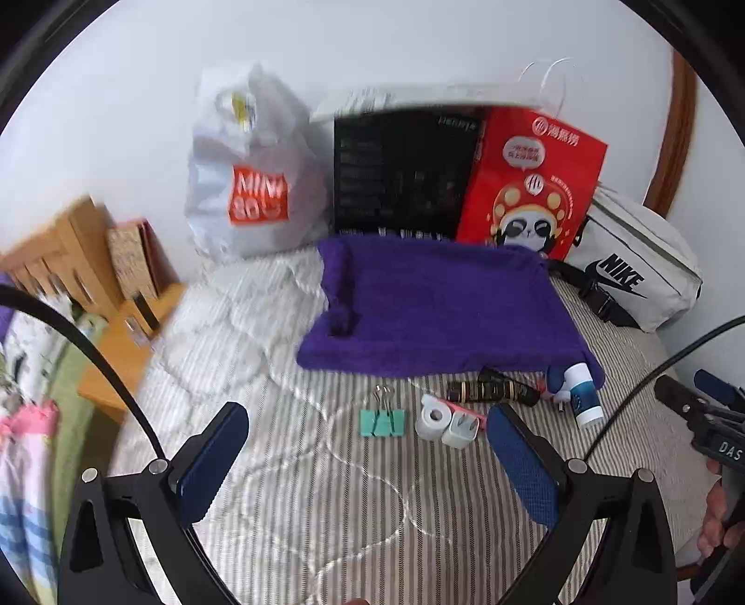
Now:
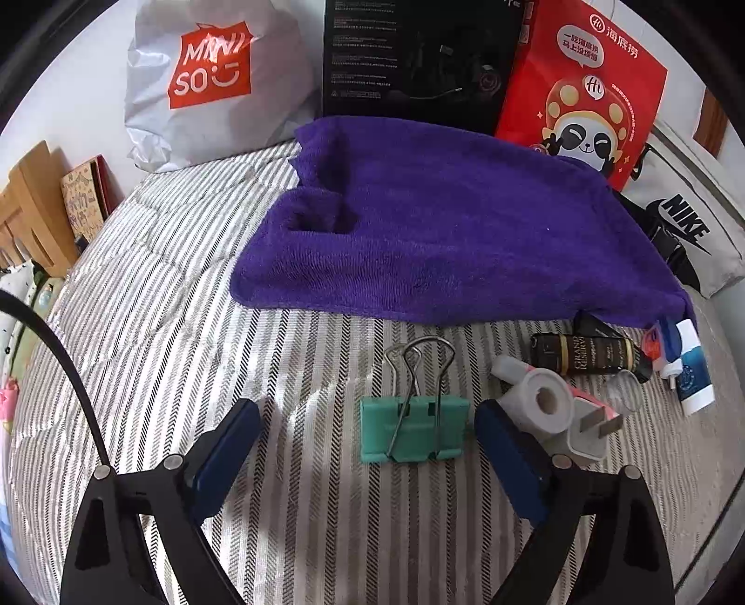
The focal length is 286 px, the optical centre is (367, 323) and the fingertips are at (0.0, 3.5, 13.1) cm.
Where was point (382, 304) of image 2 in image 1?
[371, 368]
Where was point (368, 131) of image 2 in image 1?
[366, 249]
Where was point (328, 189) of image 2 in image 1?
[344, 303]
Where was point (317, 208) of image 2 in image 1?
[339, 320]
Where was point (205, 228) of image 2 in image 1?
[269, 318]
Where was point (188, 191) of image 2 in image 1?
[248, 285]
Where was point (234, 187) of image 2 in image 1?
[281, 287]
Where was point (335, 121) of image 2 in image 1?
[344, 243]
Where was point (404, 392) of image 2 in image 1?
[377, 408]
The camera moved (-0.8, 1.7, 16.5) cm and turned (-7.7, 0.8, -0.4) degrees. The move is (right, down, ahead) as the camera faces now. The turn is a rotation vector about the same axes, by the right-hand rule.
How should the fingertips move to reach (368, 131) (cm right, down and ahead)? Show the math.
Same point in image 1: (366, 249)
Lens distortion: too large to triangulate
Depth by eye ≈ 23.3 cm
Right of the camera ≈ 0.0 cm
Down from the camera ≈ -18.6 cm
Offset = (right, down, depth) − fingertips = (0.0, -18.6, 23.3) − (0.0, 3.5, 13.1) = (0.0, -22.1, 10.2) cm
Between the fingers? no
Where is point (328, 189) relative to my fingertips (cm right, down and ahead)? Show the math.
Same point in image 1: (344, 303)
Lens distortion: too large to triangulate
Depth by eye ≈ 16.6 cm
Right of the camera ≈ -2.5 cm
Down from the camera ≈ -8.5 cm
Offset = (right, down, depth) − fingertips = (-2.5, -8.5, 16.6) − (0.0, 3.5, 13.1) = (-2.5, -12.0, 3.5) cm
Between the fingers? no
